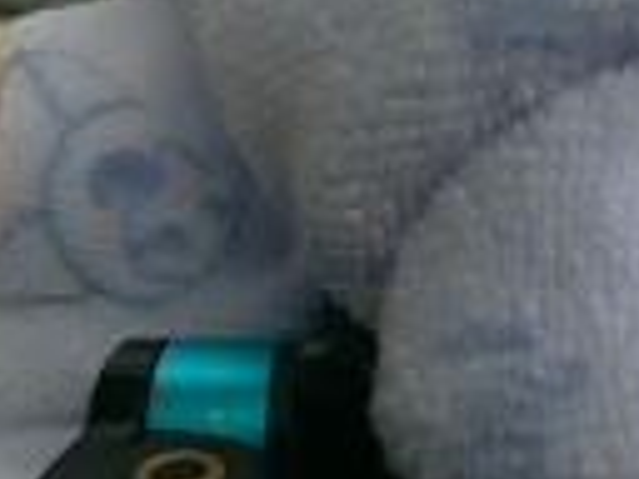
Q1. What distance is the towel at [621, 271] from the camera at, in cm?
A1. ~6.6 cm

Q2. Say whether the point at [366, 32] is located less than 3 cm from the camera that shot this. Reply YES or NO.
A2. NO

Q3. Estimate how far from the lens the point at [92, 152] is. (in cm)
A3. ~9.8 cm

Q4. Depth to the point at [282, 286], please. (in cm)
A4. ~9.7 cm

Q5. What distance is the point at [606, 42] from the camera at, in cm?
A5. ~6.9 cm

